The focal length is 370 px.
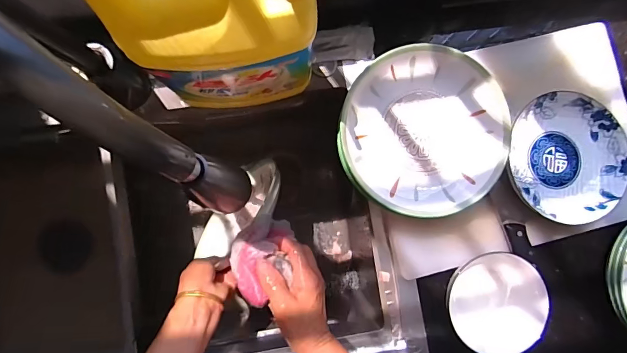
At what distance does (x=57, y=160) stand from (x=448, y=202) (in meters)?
0.581

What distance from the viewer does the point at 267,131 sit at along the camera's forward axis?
0.695 metres

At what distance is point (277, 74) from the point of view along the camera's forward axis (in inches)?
16.06

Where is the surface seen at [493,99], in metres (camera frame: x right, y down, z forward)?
(0.223, -0.096, 0.457)

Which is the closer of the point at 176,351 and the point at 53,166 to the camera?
the point at 176,351

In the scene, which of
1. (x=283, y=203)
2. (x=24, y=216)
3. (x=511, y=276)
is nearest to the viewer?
(x=511, y=276)

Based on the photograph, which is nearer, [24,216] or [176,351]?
[176,351]

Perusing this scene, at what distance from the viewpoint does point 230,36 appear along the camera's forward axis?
313 millimetres

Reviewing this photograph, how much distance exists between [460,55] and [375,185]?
0.191m

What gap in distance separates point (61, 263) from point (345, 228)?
1.572ft

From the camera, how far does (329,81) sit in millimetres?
543

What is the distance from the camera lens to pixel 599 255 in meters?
0.544

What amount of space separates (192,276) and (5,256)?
12.27 inches

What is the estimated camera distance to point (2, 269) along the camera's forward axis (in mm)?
565

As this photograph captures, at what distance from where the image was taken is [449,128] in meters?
0.475

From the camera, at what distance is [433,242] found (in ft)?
1.724

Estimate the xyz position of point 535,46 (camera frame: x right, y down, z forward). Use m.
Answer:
(0.329, -0.192, 0.543)

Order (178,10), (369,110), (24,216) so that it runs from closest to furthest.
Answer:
(178,10) < (369,110) < (24,216)

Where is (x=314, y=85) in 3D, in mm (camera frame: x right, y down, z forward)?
(3, -133, 551)

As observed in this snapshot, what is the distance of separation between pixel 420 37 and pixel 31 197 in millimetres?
647

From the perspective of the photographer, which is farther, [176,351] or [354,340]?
[354,340]

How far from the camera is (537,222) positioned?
0.508 metres

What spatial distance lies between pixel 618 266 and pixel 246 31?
0.579 m
